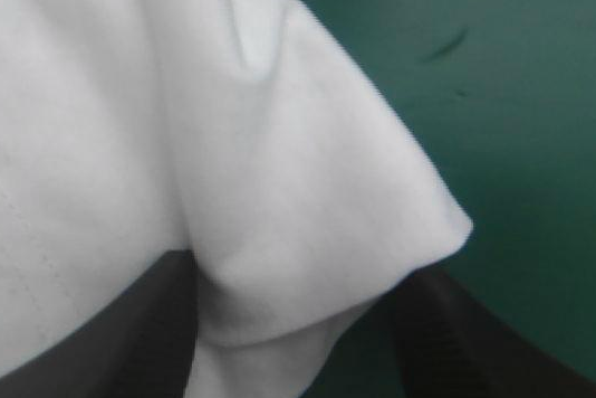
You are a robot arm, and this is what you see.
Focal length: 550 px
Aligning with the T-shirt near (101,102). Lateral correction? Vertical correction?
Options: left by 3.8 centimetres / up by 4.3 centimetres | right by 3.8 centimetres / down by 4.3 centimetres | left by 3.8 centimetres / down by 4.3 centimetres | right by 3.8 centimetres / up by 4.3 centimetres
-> left by 3.8 centimetres / up by 4.3 centimetres
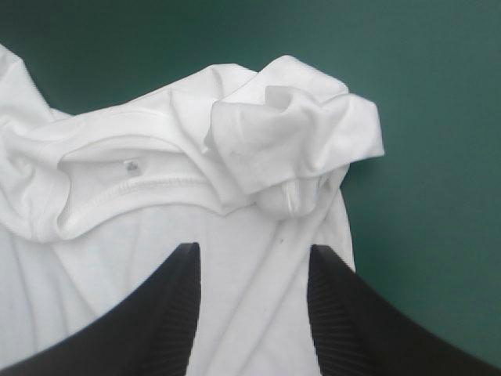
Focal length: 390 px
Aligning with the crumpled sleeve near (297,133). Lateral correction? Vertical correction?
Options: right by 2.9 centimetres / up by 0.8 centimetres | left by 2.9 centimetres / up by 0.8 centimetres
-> right by 2.9 centimetres / up by 0.8 centimetres
